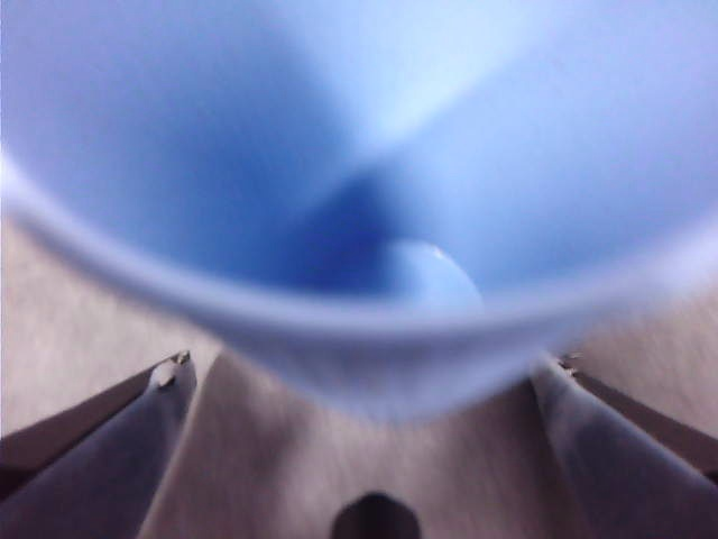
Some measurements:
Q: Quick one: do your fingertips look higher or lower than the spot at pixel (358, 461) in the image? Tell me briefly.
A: The fingertips are higher in the image.
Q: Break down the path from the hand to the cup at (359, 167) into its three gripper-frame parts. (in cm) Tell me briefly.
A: Roughly 0.2 centimetres to the left, 5.1 centimetres up and 0.9 centimetres forward.
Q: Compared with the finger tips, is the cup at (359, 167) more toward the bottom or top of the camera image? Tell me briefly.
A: The cup at (359, 167) is closer to the top edge than the finger tips.
